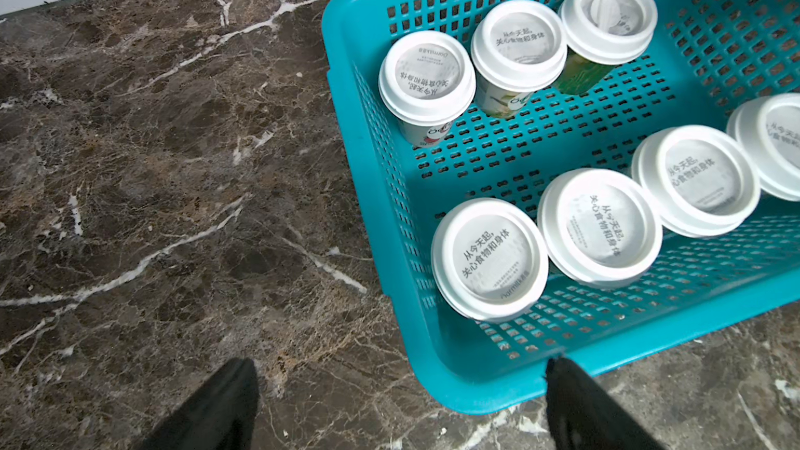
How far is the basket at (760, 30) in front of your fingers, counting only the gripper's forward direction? 0.234 metres.
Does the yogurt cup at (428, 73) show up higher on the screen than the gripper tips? Yes.
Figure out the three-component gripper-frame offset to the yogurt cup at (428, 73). 0.021 metres right; 0.033 metres up; 0.205 metres forward.
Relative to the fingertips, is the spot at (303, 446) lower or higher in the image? Lower.
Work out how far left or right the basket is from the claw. 0.287 metres right.
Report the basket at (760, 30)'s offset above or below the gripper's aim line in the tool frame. 0.059 metres up.
